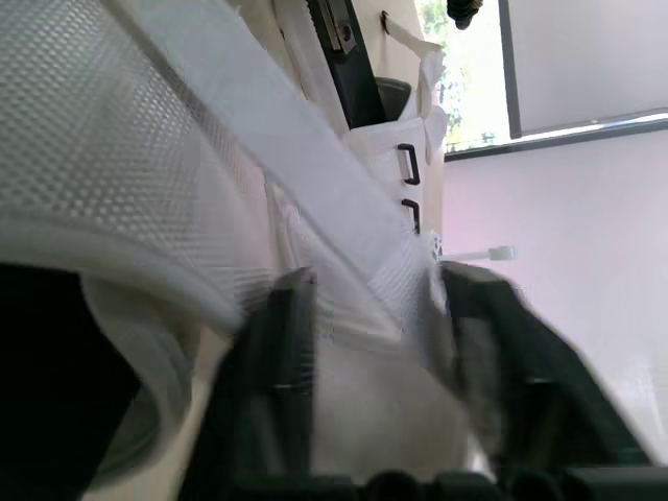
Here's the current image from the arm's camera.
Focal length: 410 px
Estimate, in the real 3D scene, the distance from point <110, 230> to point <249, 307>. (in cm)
Around 2.9 centimeters.
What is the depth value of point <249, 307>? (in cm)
Its depth is about 7.9 centimeters.
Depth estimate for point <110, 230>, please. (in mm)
62 millimeters or so.
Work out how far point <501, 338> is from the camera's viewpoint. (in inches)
Maybe 2.7 inches.
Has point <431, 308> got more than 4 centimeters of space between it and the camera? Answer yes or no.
yes
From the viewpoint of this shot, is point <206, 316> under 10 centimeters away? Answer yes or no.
yes
